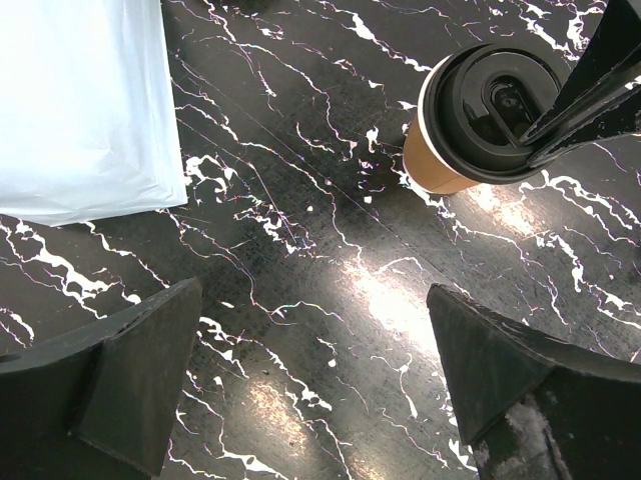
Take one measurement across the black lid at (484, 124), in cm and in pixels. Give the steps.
Physical size ≈ 7.8 cm
Edge pixels: (471, 178), (504, 44)
Size in pixels = √((504 − 471)² + (178 − 44)²) = 138 px
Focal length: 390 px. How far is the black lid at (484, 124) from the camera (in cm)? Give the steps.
Depth = focal length × physical size / size in pixels = 390 × 7.8 / 138 = 22.0 cm
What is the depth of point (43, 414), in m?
0.06
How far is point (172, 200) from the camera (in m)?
0.30
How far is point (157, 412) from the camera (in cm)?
10.9
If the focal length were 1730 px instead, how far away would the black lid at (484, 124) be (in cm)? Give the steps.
Depth = focal length × physical size / size in pixels = 1730 × 7.8 / 138 = 97.8 cm
